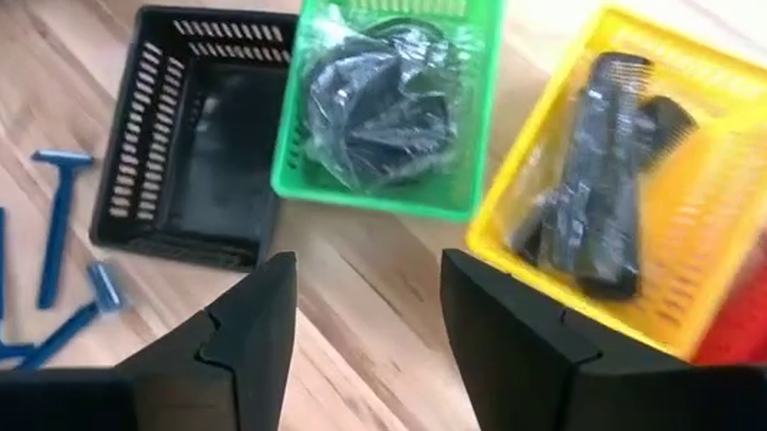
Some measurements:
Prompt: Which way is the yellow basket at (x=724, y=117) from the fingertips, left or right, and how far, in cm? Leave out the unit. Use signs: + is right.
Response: 20.8

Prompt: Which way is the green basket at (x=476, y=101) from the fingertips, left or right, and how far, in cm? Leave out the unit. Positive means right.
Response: 7.0

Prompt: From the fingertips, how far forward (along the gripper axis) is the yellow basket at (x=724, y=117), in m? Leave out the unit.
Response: 0.159

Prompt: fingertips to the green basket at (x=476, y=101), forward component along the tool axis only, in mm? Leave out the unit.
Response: 161

